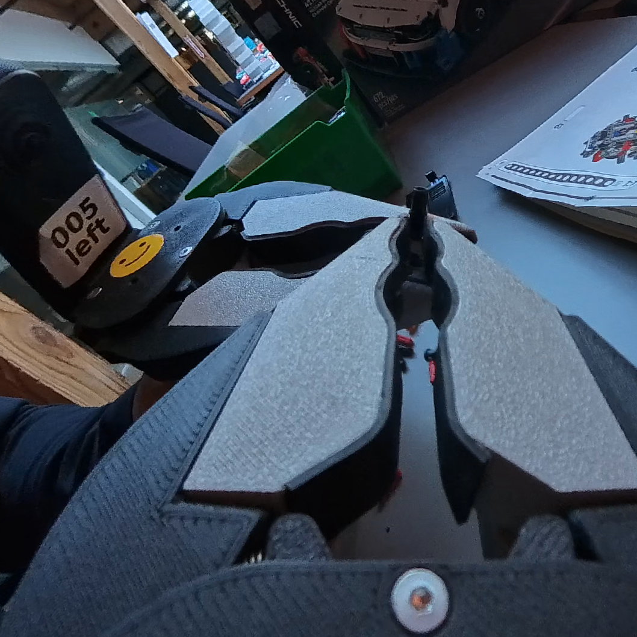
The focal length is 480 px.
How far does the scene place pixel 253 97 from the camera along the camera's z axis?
374.4 centimetres

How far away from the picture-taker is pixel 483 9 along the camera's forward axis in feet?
1.692

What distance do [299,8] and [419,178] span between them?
0.313 m

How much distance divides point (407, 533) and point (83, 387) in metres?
0.928

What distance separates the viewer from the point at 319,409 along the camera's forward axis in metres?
0.079

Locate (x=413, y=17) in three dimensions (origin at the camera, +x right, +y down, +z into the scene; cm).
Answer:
(12.2, -37.6, 55.4)

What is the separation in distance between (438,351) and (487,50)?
601mm

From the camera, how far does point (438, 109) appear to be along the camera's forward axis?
22.49 inches

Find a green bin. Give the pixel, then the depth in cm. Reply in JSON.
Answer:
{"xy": [316, 147], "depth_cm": 44.8}

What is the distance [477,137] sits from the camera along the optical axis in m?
0.434

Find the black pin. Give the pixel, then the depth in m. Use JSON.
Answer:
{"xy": [416, 209], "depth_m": 0.129}

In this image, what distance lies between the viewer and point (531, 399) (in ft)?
0.241

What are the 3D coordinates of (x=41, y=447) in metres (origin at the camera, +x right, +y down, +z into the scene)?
(-0.177, 0.083, 0.391)

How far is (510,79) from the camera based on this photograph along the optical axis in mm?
476

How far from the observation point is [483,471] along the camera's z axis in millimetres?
68
